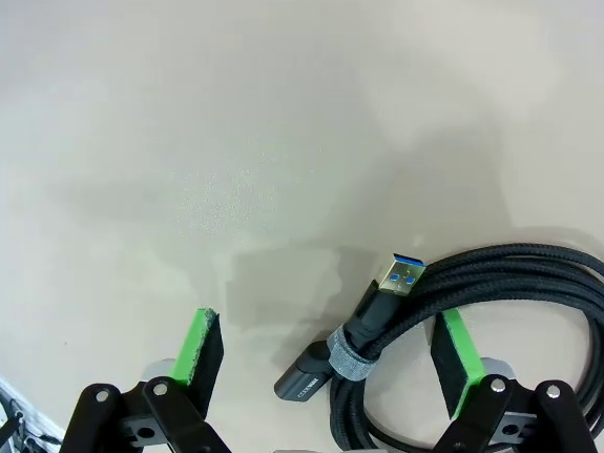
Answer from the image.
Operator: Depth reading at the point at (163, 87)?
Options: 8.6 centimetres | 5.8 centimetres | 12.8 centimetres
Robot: 12.8 centimetres
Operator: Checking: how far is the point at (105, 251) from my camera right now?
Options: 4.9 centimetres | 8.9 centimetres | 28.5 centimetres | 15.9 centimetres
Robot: 15.9 centimetres
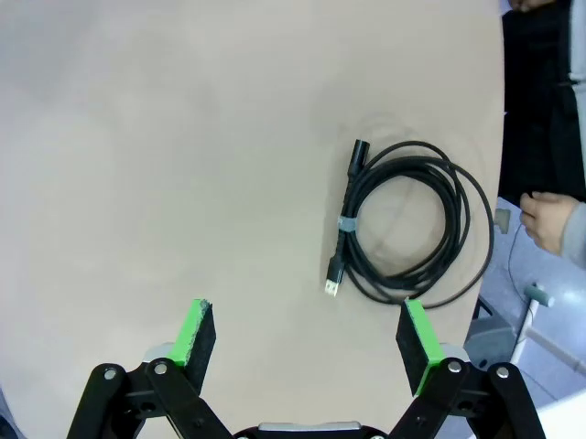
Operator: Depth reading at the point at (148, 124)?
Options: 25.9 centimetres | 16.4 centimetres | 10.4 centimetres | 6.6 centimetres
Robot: 25.9 centimetres
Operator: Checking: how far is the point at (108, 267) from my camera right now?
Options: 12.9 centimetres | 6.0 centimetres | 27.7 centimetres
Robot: 27.7 centimetres
